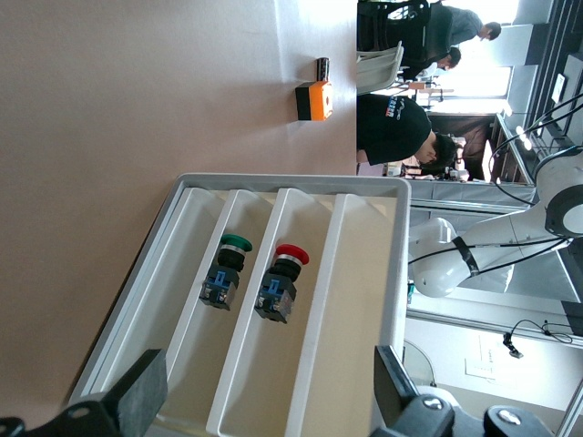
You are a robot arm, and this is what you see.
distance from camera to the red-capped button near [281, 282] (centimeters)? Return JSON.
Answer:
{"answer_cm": 36.3}
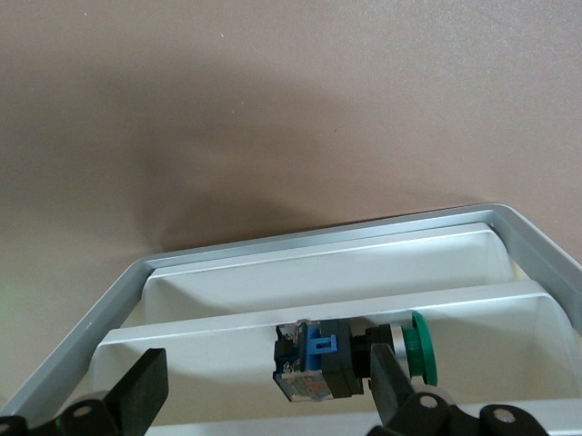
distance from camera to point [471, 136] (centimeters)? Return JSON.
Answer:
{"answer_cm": 22.3}
